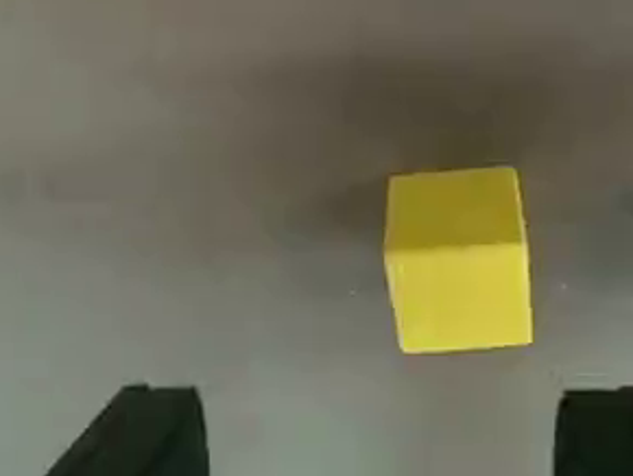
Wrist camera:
With the camera held level facing north, which way from centre lies the yellow cube at pixel (457,230), west or east?

east

If you ran np.fliplr on the photo, which side would the yellow cube at pixel (457,230) appear on, right or left?

left

